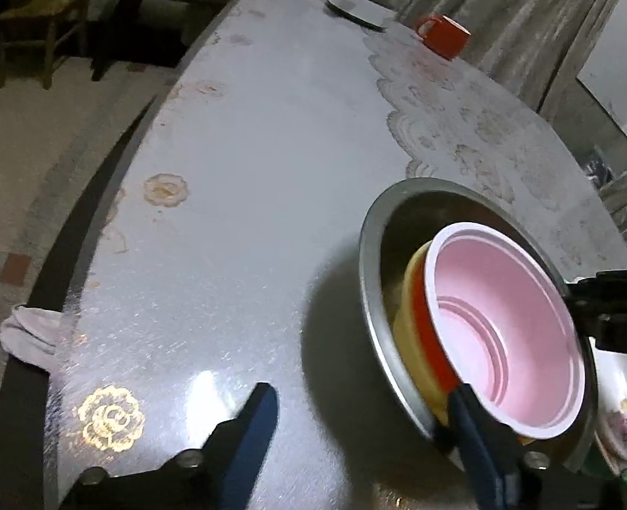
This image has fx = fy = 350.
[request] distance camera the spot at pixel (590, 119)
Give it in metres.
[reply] 2.033 m
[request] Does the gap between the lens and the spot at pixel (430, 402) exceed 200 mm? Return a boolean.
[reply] false
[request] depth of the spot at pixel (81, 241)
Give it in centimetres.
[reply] 15.5 cm
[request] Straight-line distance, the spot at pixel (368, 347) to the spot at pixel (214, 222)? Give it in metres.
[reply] 0.105 m
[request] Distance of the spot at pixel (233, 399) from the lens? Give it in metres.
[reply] 0.136 m
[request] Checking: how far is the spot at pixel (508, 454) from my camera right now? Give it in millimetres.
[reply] 66 mm
